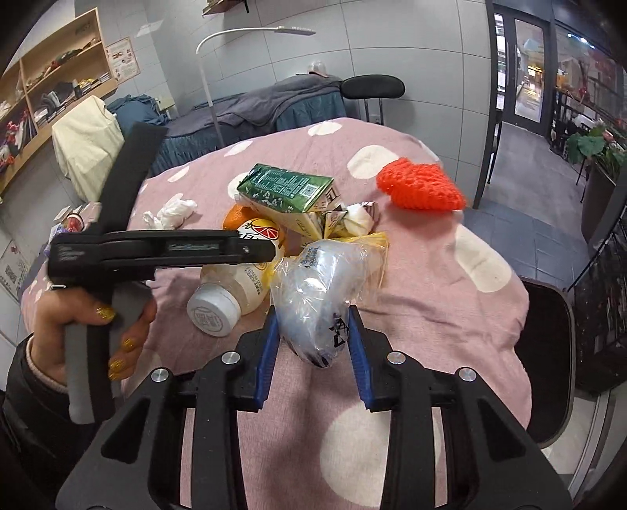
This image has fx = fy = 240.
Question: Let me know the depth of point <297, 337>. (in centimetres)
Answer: Around 10.1 cm.

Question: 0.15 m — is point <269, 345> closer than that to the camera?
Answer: yep

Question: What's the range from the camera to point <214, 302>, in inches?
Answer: That's 6.0 in.

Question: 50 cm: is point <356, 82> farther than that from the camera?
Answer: yep

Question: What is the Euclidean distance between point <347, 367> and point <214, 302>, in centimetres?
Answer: It comes to 9.7 cm.

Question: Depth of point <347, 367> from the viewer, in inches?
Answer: 5.3 in or so.

